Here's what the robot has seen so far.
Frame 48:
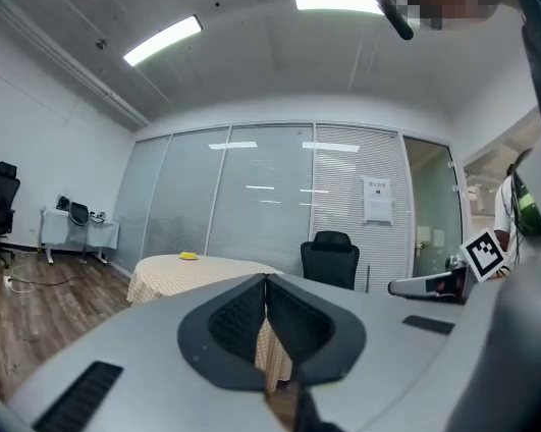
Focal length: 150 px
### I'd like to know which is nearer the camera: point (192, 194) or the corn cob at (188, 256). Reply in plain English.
Of point (192, 194) and the corn cob at (188, 256), nearest the camera position is the corn cob at (188, 256).

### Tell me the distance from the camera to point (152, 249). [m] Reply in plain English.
The estimated depth of point (152, 249) from the camera is 1.73 m.

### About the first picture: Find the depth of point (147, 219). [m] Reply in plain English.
The photo places point (147, 219) at a depth of 1.80 m.

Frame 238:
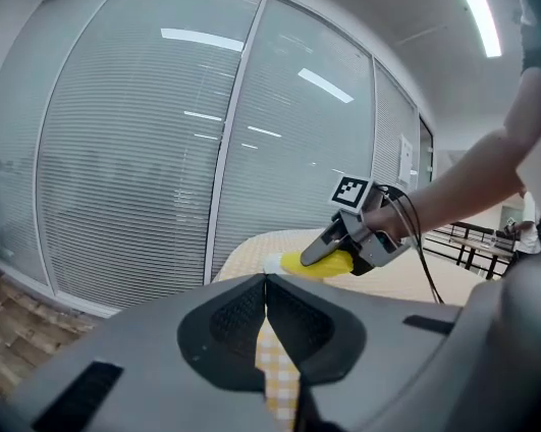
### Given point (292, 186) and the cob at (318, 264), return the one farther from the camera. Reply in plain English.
For point (292, 186) versus the cob at (318, 264), the deeper object is point (292, 186).

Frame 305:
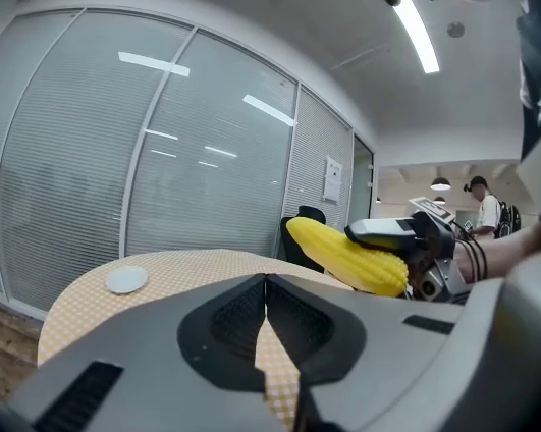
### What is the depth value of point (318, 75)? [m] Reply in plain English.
From the lens, point (318, 75) is about 1.37 m away.

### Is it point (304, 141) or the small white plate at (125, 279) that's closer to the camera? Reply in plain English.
Between point (304, 141) and the small white plate at (125, 279), the lens is nearest to the small white plate at (125, 279).

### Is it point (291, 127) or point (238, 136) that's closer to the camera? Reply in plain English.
Point (291, 127) and point (238, 136) differ in depth, and the closer of them is point (238, 136).

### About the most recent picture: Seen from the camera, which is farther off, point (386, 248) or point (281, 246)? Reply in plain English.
Of point (386, 248) and point (281, 246), the one farther from the camera is point (281, 246).

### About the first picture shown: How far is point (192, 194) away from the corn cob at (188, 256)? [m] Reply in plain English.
The estimated distance from the corn cob at (188, 256) to point (192, 194) is 0.93 m.

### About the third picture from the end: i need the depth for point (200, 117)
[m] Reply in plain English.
Looking through the camera, point (200, 117) is about 1.89 m away.

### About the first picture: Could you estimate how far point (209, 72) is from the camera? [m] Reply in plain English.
The z-distance from the camera to point (209, 72) is 1.80 m.

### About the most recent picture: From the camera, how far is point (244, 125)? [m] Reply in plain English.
The depth of point (244, 125) is 0.98 m.

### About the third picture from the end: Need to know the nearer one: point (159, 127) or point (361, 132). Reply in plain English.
Weighing point (159, 127) against point (361, 132) for camera distance, the nearer is point (361, 132).

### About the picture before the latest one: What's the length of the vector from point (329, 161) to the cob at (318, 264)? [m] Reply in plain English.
Point (329, 161) and the cob at (318, 264) are 0.79 m apart.

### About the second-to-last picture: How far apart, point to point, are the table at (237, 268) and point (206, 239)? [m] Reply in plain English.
The actual distance between the table at (237, 268) and point (206, 239) is close to 0.44 m.

